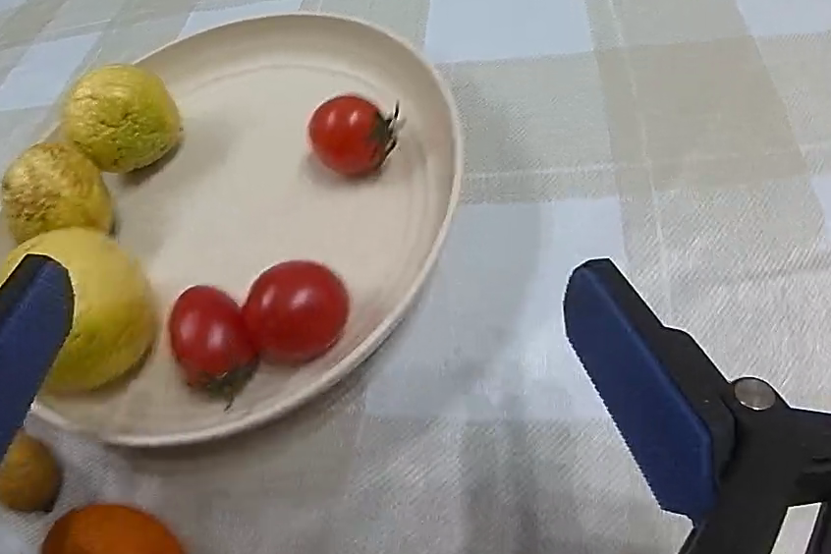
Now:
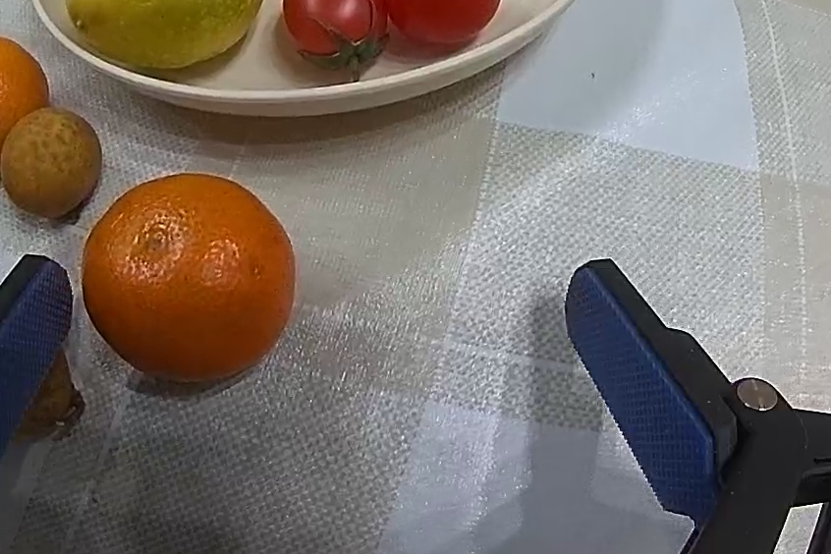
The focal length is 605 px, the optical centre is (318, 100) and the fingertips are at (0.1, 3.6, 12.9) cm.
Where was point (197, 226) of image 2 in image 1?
[106, 552]
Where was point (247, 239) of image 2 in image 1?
out of view
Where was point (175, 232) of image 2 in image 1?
out of view
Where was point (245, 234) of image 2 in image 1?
out of view
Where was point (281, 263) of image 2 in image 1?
out of view
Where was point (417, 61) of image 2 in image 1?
[284, 375]
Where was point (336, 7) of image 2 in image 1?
[206, 340]
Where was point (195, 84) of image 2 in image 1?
[105, 411]
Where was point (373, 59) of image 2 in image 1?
[246, 379]
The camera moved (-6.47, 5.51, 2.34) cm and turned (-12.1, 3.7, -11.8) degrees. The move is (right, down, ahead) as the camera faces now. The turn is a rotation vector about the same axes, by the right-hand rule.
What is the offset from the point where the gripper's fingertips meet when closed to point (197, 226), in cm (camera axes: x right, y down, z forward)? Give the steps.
Match in image 1: (106, 552)
Lens distortion: too large to triangulate
Depth by eye ≈ 11.5 cm
Right of the camera = (x - centre x) * depth / focal length = (197 - 318) * 11.5 / 605 = -2.3 cm
Down from the camera = (y - centre y) * depth / focal length = (226 - 100) * 11.5 / 605 = 2.4 cm
Offset = (right, down, depth) - fingertips = (-2.3, 2.4, 11.5) - (0.1, 3.6, 12.9) = (-2.4, -1.2, -1.4) cm
Between the fingers? maybe
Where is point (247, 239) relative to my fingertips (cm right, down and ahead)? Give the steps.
Match in image 1: out of view, so can't triangulate
Depth by eye ≈ 11.8 cm
Right of the camera = (x - centre x) * depth / focal length = (247 - 318) * 11.8 / 605 = -1.4 cm
Down from the camera = (y - centre y) * depth / focal length = (239 - 100) * 11.8 / 605 = 2.7 cm
Offset = (right, down, depth) - fingertips = (-1.4, 2.7, 11.8) - (0.1, 3.6, 12.9) = (-1.5, -0.9, -1.1) cm
Between the fingers? maybe
